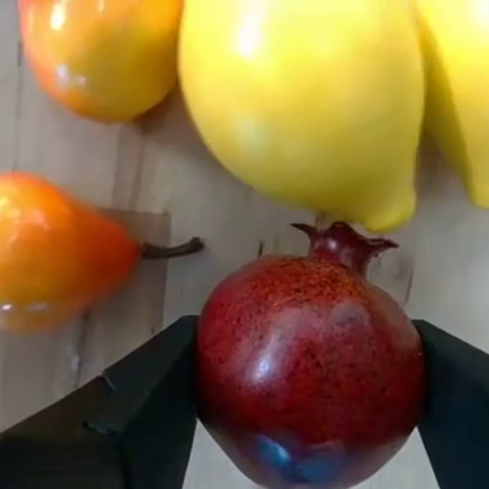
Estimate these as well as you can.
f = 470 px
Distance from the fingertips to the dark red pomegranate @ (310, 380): 33 millimetres.
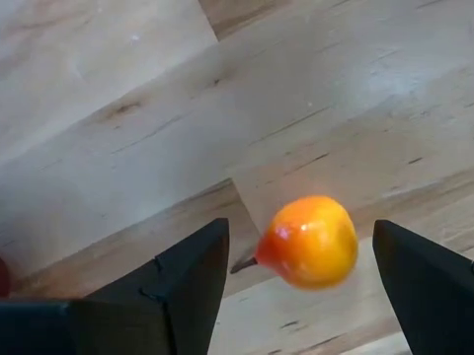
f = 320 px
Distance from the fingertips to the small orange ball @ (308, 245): 7 millimetres.
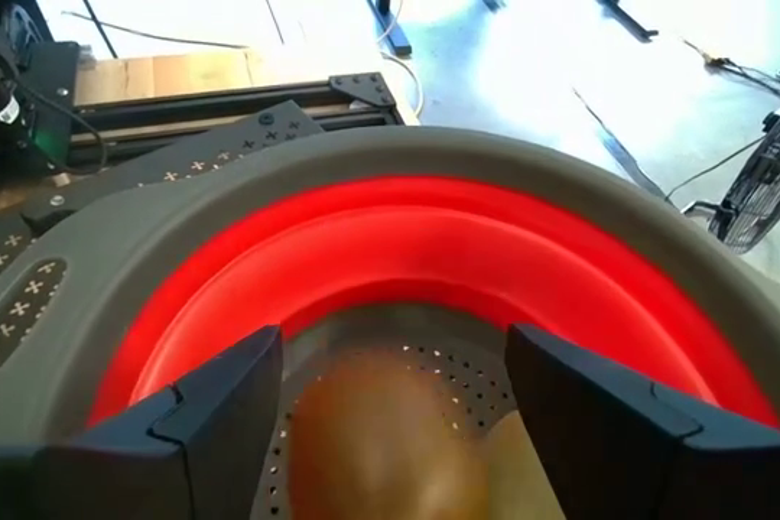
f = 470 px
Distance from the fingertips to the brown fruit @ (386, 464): 33 millimetres.
